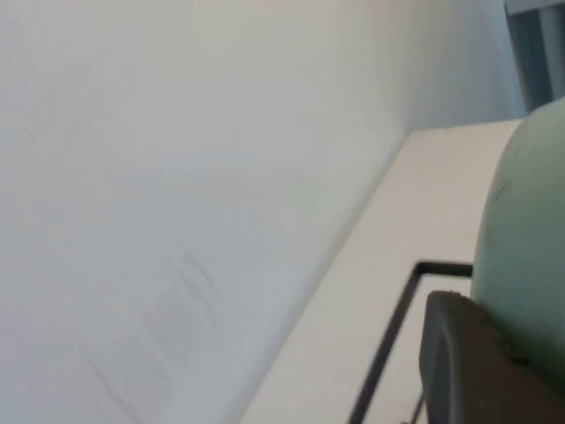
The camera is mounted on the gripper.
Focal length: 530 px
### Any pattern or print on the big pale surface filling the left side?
No, it looks plain, with just a few faint smudges or streaks low down.

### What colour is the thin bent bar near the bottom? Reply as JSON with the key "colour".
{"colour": "black"}

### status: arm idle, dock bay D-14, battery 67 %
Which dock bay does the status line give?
The dock bay is D-14.

### Next, the distance between the surface at column 351, row 310 and the pale wall at column 177, row 177.
21.6 centimeters

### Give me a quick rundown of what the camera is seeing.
The view is tilted and mostly filled by a plain pale surface on the left, with a cream-coloured area to its right. A thin dark bar with a bend runs through the lower part. Close to the camera at the right edge there's a blurry rounded object with something dark beneath it.

